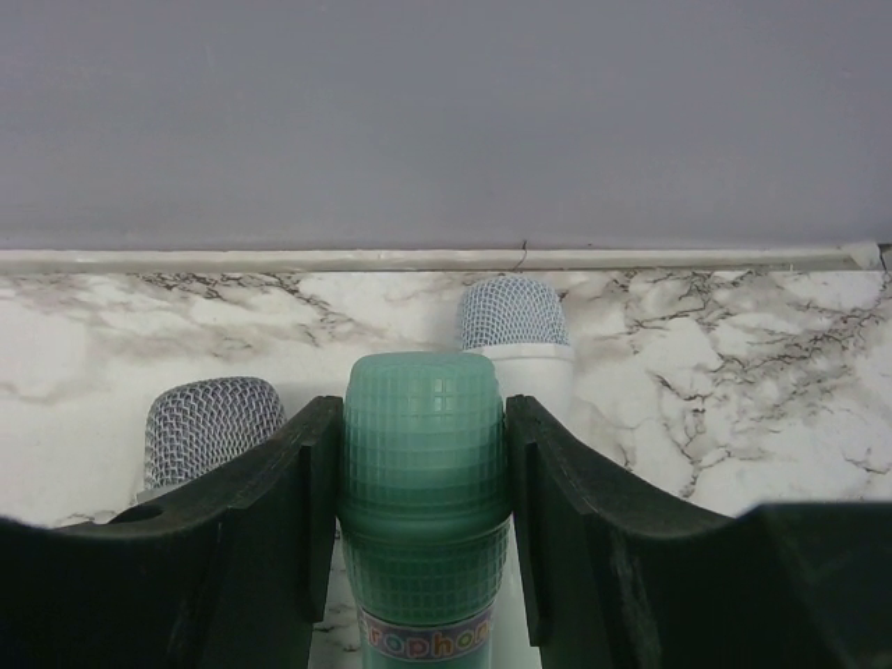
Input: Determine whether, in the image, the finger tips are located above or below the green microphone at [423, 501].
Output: above
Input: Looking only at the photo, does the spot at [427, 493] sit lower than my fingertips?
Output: yes
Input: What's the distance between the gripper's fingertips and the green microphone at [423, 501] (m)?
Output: 0.038
